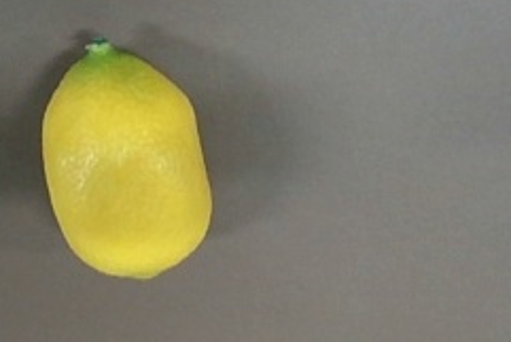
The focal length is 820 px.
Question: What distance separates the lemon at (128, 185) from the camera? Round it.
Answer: 28 centimeters

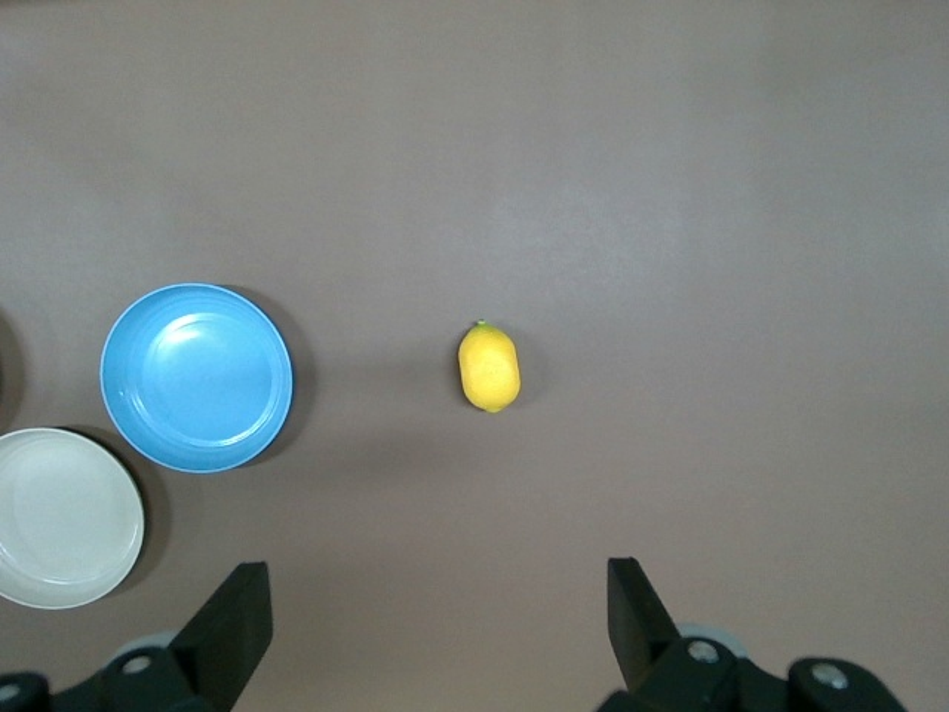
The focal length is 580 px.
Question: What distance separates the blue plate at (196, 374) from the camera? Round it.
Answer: 61 centimeters

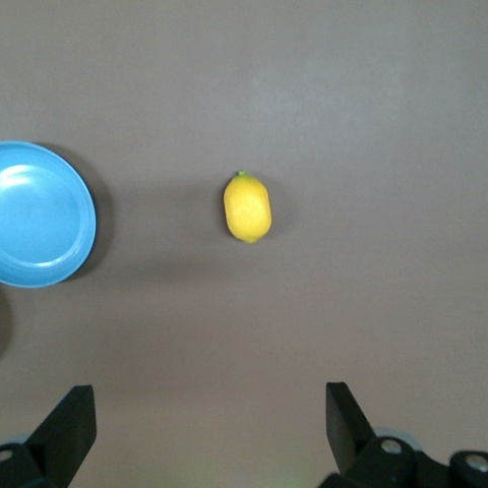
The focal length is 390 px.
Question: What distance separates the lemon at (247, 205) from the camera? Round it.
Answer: 49 centimeters

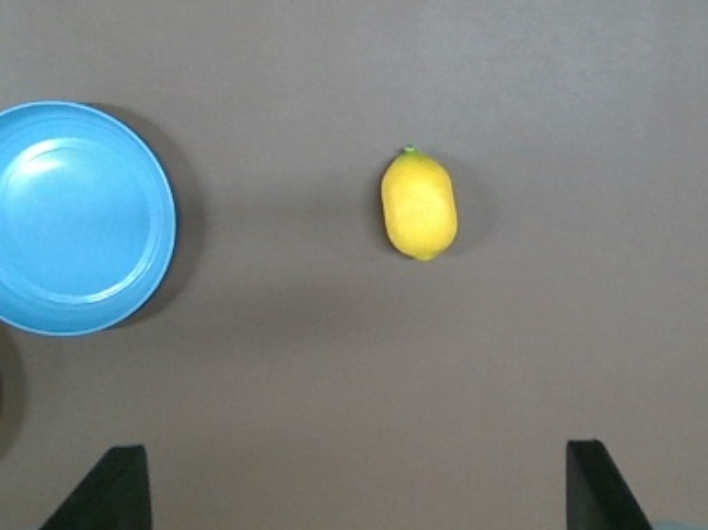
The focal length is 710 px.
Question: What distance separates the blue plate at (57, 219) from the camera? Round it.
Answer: 61 centimeters

